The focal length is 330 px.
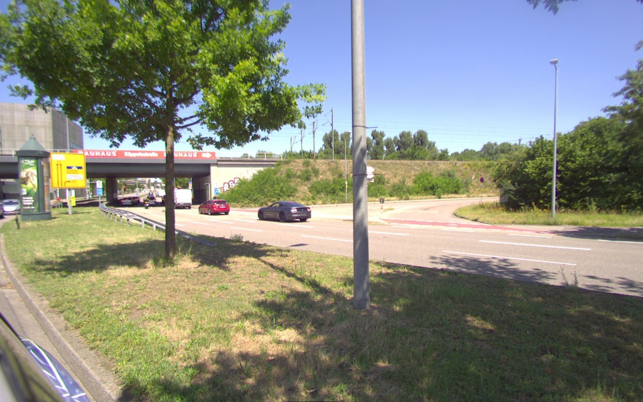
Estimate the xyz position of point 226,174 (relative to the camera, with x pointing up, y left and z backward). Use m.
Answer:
(3.74, 13.69, -50.58)

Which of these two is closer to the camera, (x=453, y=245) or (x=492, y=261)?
(x=492, y=261)

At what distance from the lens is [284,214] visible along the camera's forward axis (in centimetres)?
2162

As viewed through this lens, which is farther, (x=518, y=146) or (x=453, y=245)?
(x=518, y=146)

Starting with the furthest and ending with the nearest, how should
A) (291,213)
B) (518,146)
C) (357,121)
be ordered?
(518,146) > (291,213) > (357,121)

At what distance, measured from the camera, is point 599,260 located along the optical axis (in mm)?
8082

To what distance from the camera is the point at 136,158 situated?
153ft

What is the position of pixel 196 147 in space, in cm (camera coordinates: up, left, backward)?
(99, 232, -647)

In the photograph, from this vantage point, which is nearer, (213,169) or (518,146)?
(518,146)

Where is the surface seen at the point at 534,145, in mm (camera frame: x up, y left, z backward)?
(3824, -15733, -24083)

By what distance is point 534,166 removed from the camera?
23332 millimetres

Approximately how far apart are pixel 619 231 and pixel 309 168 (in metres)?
39.6

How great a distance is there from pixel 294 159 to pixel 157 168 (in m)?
24.4

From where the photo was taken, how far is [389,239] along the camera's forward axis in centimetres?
1272

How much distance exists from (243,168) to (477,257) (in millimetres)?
45820

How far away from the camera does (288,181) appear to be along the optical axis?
45297 millimetres

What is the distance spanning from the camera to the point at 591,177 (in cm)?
2155

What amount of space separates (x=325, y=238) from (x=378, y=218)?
13253 mm

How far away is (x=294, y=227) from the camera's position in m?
19.0

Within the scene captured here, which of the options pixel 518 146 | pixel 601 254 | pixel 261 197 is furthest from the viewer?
pixel 261 197

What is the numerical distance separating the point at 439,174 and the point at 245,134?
54.4 m

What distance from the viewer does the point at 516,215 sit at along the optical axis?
22275 millimetres

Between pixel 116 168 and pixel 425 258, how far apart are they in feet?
167
